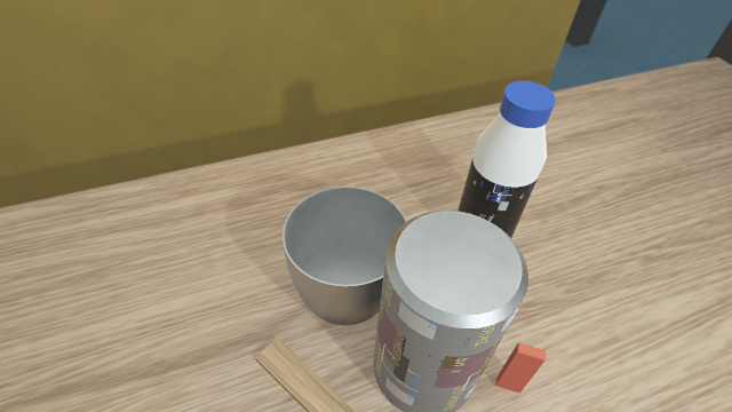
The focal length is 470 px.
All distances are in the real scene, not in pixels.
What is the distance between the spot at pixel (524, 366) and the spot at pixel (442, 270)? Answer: 0.106 m.
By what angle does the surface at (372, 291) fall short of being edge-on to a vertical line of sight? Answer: 1°.
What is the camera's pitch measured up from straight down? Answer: 42°.
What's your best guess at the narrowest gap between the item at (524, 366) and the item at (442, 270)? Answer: 0.014 m.
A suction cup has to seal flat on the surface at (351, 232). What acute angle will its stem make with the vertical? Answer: 78°.
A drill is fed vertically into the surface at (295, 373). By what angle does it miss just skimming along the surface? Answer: 90°.
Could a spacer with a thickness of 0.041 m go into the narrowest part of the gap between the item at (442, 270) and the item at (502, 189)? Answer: Yes.
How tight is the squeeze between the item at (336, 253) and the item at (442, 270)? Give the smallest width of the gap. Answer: 0.007 m.
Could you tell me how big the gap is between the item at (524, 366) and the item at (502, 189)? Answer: 0.094 m.
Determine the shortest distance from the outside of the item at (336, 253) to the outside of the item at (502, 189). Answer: 0.056 m.
